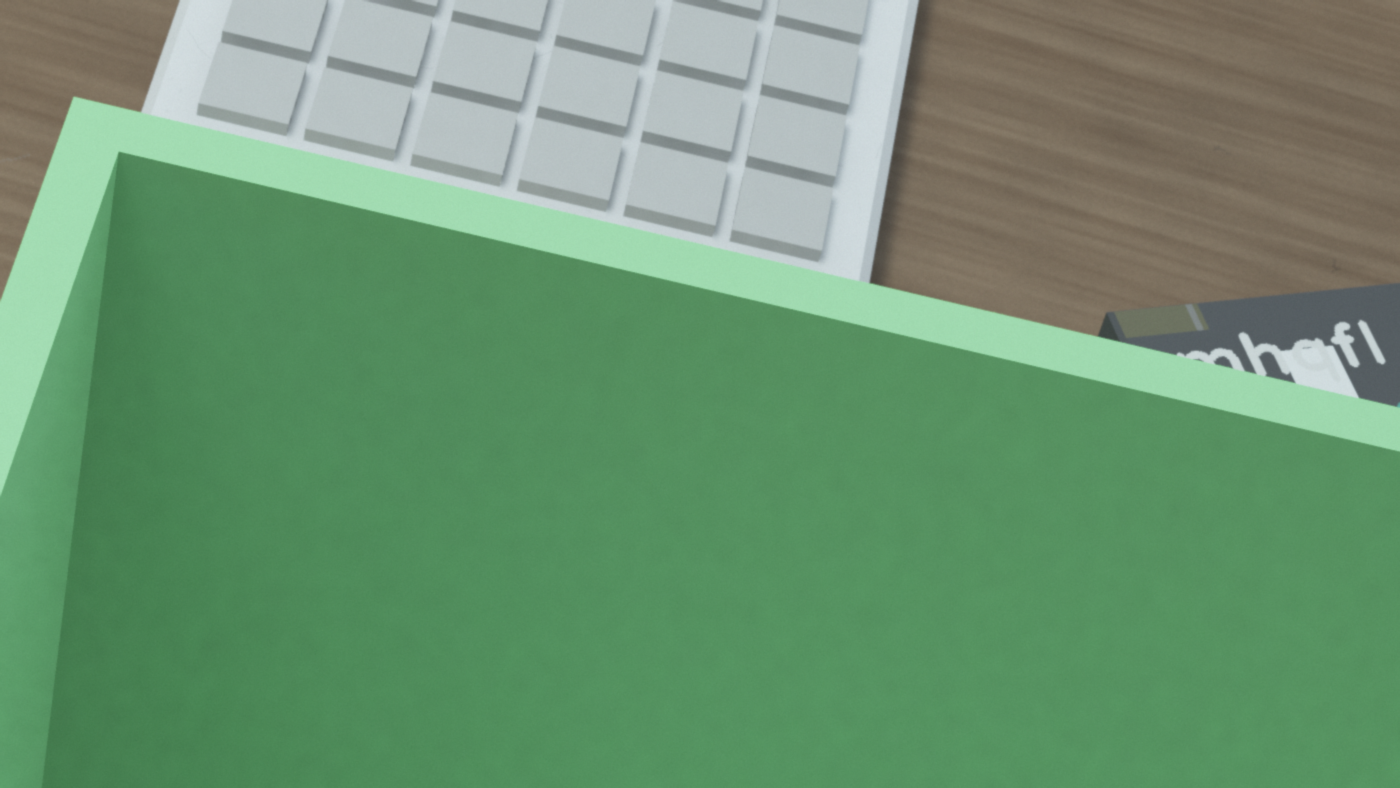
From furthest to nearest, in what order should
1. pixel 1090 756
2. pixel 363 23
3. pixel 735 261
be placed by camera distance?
pixel 363 23
pixel 1090 756
pixel 735 261

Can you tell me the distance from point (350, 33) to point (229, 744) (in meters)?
0.265

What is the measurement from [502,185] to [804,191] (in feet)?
0.175

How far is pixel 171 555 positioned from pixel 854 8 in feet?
1.055

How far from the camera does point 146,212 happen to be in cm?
49.1

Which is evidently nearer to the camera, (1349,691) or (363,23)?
(1349,691)

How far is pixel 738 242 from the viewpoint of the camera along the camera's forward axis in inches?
30.92

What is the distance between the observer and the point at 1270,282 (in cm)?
82.3

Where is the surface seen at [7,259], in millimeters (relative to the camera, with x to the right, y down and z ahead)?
(-118, -23, 771)

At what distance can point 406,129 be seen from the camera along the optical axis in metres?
0.790

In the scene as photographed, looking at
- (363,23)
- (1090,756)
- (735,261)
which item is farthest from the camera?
(363,23)

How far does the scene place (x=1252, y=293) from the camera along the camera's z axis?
82.1 cm

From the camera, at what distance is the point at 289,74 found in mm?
789

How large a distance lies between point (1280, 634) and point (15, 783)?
150mm

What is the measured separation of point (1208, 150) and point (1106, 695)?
332 millimetres

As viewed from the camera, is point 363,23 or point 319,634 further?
point 363,23

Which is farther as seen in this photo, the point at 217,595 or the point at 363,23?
the point at 363,23

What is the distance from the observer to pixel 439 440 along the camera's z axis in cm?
51.1

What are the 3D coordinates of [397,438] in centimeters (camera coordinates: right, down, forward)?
(-3.4, 0.5, 51.2)

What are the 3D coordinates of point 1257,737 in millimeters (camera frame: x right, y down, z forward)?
(65, 40, 527)

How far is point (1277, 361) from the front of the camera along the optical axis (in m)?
0.707

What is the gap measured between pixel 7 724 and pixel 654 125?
1.013ft

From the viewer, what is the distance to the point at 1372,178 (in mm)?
847
